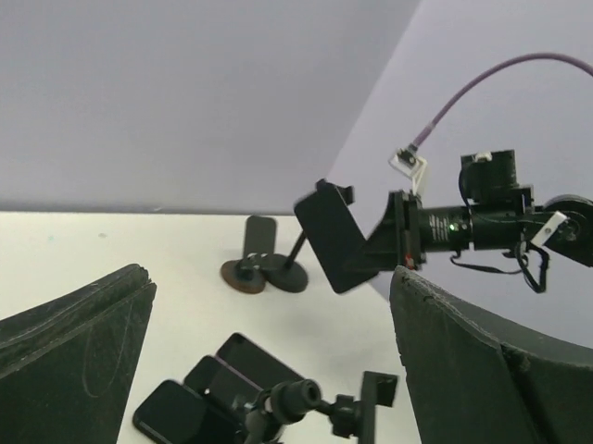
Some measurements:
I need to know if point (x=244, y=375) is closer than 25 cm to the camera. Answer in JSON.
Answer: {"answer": false}
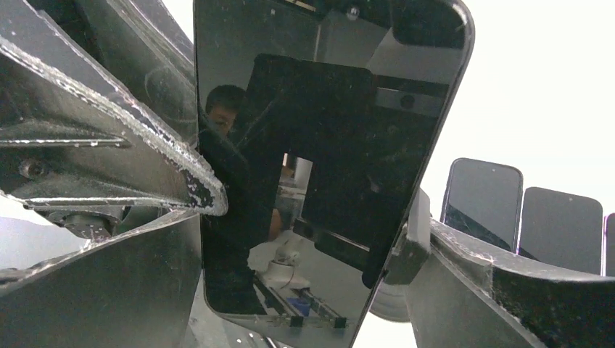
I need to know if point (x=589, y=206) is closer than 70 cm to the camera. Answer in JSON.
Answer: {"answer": true}
